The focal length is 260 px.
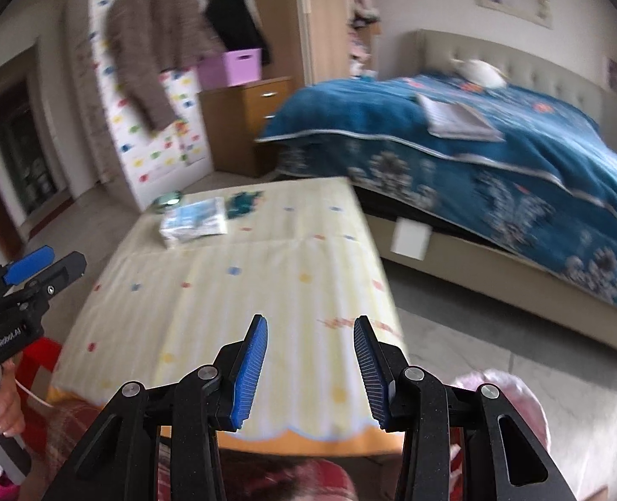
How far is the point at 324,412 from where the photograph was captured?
195 millimetres

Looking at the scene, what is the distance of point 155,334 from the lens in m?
0.26

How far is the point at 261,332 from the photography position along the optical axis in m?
0.11

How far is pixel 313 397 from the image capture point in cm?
20.7

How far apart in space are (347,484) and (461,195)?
0.54m

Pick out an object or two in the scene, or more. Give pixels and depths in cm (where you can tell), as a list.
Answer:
- pink-lined trash bin [529,407]
- bowl [168,199]: 48.9 cm
- table [242,301]: 29.9 cm
- package [195,220]: 39.2 cm
- wrapper [241,203]: 44.4 cm

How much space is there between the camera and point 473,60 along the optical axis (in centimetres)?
122.2

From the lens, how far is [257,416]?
0.638ft

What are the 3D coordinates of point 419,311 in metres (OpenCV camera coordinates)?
(0.341, 0.184, 0.744)

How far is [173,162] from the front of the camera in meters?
1.43

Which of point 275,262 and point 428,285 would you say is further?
point 428,285

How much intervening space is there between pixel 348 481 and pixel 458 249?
22.01 inches

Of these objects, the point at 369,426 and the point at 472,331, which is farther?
the point at 472,331

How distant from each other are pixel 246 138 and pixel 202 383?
1520mm

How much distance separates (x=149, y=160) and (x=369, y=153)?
1331 mm

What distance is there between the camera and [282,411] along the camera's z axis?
0.20 meters

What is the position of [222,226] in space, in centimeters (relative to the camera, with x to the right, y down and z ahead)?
(-13.5, -3.8, 40.1)
